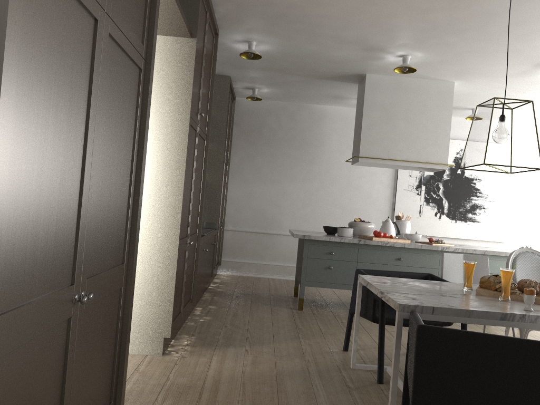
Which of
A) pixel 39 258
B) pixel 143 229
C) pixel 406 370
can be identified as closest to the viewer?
pixel 39 258

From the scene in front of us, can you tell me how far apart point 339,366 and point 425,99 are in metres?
2.97

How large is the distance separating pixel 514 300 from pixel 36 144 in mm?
2348

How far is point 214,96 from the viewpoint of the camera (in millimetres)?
5226

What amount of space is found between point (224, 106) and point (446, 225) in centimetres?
335

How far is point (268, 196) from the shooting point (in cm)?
628

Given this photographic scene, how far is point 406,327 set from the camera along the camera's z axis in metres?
4.10

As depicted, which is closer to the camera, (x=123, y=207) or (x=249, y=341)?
(x=123, y=207)

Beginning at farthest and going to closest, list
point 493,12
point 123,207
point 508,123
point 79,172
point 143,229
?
point 508,123 > point 493,12 > point 143,229 > point 123,207 > point 79,172

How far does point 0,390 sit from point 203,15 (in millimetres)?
2793

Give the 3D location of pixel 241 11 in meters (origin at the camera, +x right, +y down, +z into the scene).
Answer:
(-0.21, -1.41, 3.45)

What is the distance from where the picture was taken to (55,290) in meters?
1.21

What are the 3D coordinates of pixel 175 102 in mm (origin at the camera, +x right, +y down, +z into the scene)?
(-570, -605, 2833)

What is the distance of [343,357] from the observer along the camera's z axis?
10.2 feet

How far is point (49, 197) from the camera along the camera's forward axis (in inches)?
44.6

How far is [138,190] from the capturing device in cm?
184

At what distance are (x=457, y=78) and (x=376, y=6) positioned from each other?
1845mm

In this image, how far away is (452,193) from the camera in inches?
247

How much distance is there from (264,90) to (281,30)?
2007 mm

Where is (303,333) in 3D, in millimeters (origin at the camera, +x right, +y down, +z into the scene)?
(260, 1013, 3631)

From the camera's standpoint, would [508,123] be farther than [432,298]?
Yes

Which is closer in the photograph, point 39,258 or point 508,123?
point 39,258

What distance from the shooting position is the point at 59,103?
115 cm
